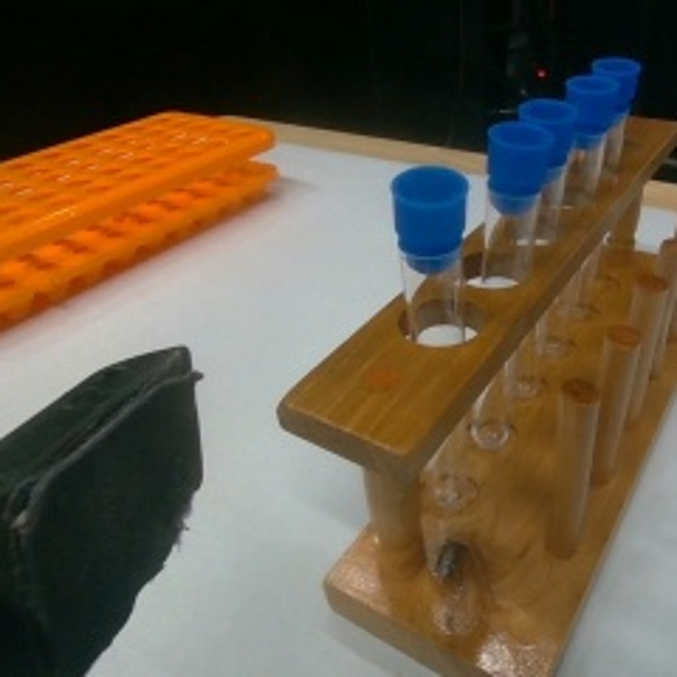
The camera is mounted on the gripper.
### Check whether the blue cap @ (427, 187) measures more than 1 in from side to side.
No.

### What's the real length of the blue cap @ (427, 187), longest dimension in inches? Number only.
0.8

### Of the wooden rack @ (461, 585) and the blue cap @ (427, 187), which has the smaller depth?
blue cap

